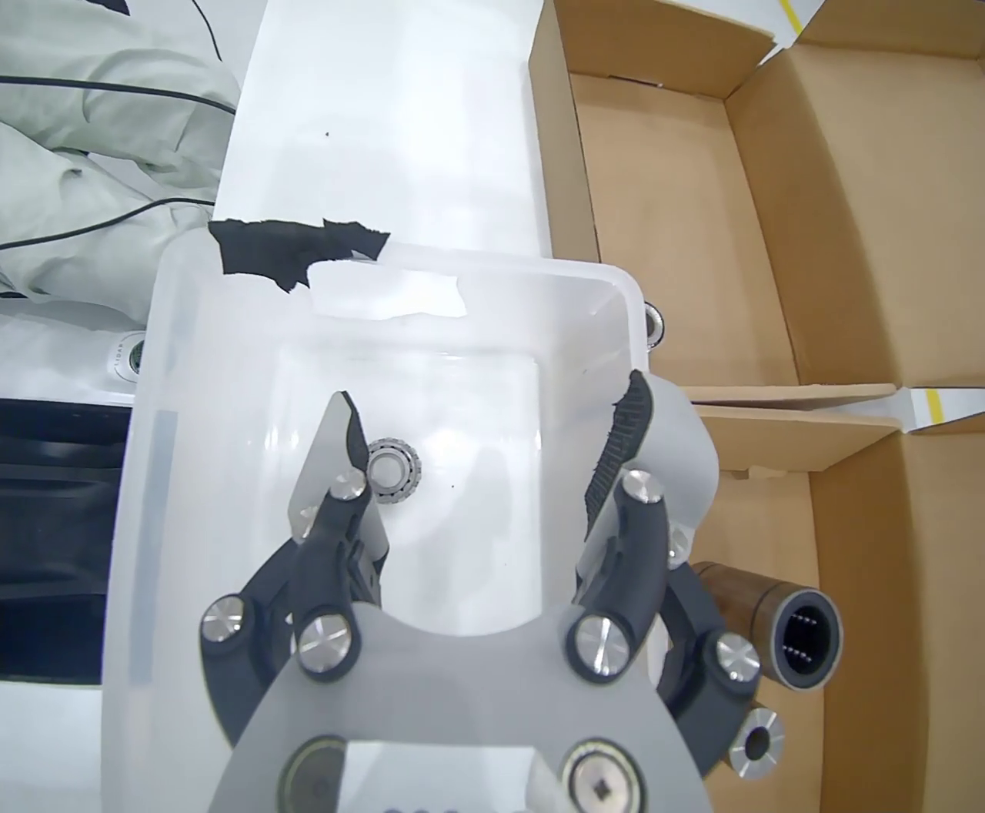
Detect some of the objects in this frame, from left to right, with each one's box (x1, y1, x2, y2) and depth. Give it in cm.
- translucent plastic bin: [103, 231, 646, 813]; 24.2 cm
- metal ring: [644, 302, 665, 350]; 24.7 cm
- silver metal cylinder: [693, 562, 843, 691]; 17.7 cm
- silver metal cylinder: [722, 703, 785, 780]; 16.5 cm

